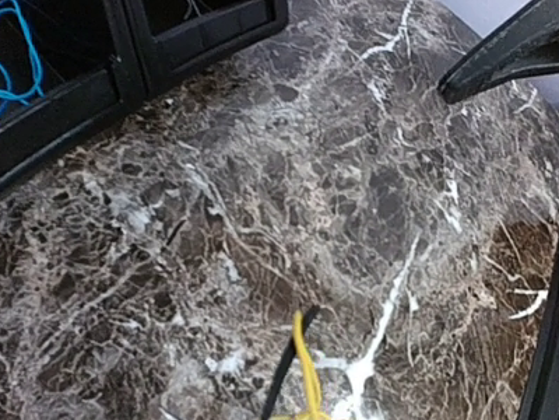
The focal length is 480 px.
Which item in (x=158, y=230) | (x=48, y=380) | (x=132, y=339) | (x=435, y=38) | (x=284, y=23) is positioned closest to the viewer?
(x=48, y=380)

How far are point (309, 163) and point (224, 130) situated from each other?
54 millimetres

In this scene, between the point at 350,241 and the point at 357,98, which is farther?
the point at 357,98

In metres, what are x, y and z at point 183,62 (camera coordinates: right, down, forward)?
(-0.050, -0.076, 0.237)

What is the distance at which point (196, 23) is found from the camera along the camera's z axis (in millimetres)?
238

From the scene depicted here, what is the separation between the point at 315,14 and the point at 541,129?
0.260 metres

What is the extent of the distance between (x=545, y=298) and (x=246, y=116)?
0.823 ft

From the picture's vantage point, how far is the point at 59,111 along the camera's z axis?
0.188 metres

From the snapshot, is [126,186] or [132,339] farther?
[126,186]

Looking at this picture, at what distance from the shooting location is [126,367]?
18.9 centimetres

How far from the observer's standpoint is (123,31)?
0.200 meters

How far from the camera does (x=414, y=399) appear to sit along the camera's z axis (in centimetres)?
23.3

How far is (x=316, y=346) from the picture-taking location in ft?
0.748

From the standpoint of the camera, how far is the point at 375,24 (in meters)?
0.392

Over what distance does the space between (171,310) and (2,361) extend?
80 mm

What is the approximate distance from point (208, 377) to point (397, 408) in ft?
0.329

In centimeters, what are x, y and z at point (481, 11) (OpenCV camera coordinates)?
(24.5, -25.0, 52.6)

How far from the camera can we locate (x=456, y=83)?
127 mm

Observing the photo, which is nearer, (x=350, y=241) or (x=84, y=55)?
(x=84, y=55)

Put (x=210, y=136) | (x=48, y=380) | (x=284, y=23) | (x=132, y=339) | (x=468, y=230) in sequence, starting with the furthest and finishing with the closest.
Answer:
(x=468, y=230), (x=284, y=23), (x=210, y=136), (x=132, y=339), (x=48, y=380)

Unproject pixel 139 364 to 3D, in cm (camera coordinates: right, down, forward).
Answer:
(-6.1, 6.5, 19.2)

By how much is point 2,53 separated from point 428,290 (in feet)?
0.931

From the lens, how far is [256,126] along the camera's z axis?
28.1 cm
